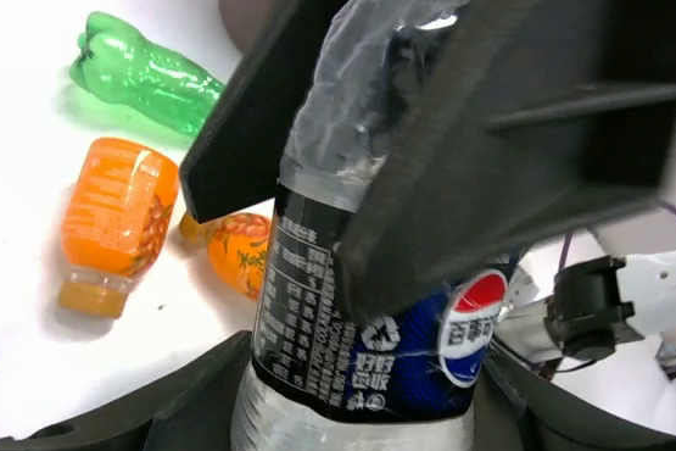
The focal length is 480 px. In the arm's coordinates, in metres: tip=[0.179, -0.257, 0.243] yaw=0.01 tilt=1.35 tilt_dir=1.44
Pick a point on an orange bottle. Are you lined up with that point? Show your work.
Orange bottle: pixel (119, 210)
Where the gripper would land if it went straight down: (357, 341)
Offset right in the image ~ -0.072 m
Offset up in the image ~ 0.126 m
Image right, in the arm's axes = (cos(yaw), sin(yaw)) = (cos(0.01), sin(0.01)) = (1.000, 0.010)
Image up, in the arm's axes = (-sin(yaw), cos(yaw)) = (-0.010, 1.000)
Move = offset right * image right + offset up * image up = -0.072 * (1.000, 0.010) + 0.126 * (-0.010, 1.000) = (-0.073, 0.125) m
Target = tip + move = (0.179, -0.257) + (-0.073, 0.125) = (0.106, -0.132) m
Length of the move = sqrt((-0.073)**2 + 0.125**2) = 0.145 m
Lined up (within 0.02 m)? 0.145 >= 0.02, so no
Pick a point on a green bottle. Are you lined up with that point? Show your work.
Green bottle: pixel (127, 70)
Where the gripper would land if it went straight down: (357, 341)
Offset right in the image ~ -0.091 m
Offset up in the image ~ 0.248 m
Image right, in the arm's axes = (cos(yaw), sin(yaw)) = (cos(0.01), sin(0.01)) = (1.000, 0.010)
Image up, in the arm's axes = (-sin(yaw), cos(yaw)) = (-0.010, 1.000)
Move = offset right * image right + offset up * image up = -0.091 * (1.000, 0.010) + 0.248 * (-0.010, 1.000) = (-0.093, 0.247) m
Target = tip + move = (0.179, -0.257) + (-0.093, 0.247) = (0.086, -0.010) m
Length of the move = sqrt((-0.093)**2 + 0.247**2) = 0.264 m
Lined up (within 0.02 m)? 0.264 >= 0.02, so no
